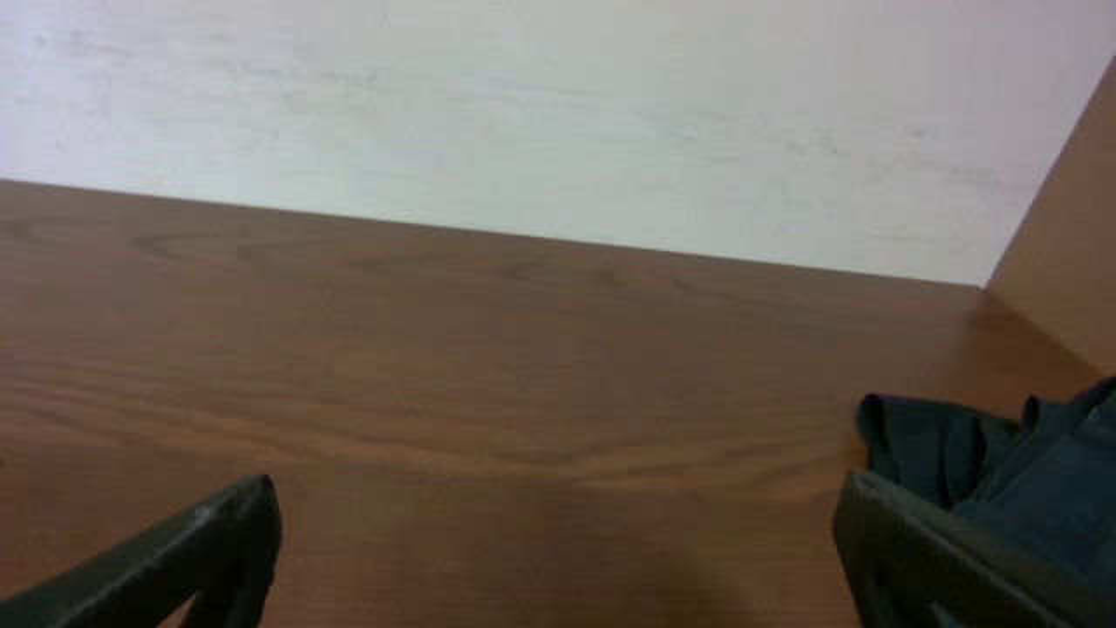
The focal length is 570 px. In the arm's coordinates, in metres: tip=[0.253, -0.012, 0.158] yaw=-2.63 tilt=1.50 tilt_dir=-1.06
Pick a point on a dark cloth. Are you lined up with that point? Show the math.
Dark cloth: at (1017, 473)
Where the gripper would land if it went straight down: below the image
Error right in the image ≈ 0.274 m
Error up in the image ≈ 0.170 m
Image right, in the arm's axes = (cos(yaw), sin(yaw)) = (cos(-2.63), sin(-2.63)) = (-0.872, -0.490)
Image up, in the arm's axes = (-sin(yaw), cos(yaw)) = (0.490, -0.872)
Move = error right × image right + error up × image up = 0.274 × (-0.872, -0.490) + 0.170 × (0.490, -0.872) = (-0.156, -0.283) m
New position = tip + move = (0.253, -0.012) + (-0.156, -0.283) = (0.097, -0.295) m
Length of the move = √((-0.156)² + (-0.283)²) = 0.323 m
Lined up (within 0.02 m)? 0.323 ≥ 0.02, so no
